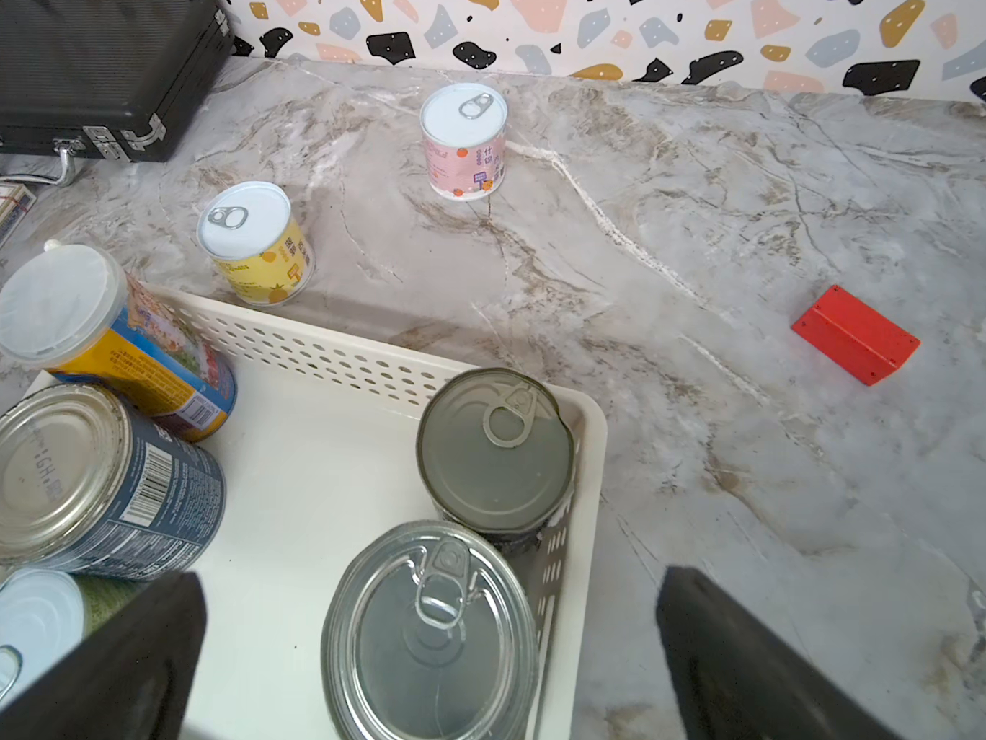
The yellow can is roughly 6.8 centimeters across.
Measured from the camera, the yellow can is 36.7 centimeters away.
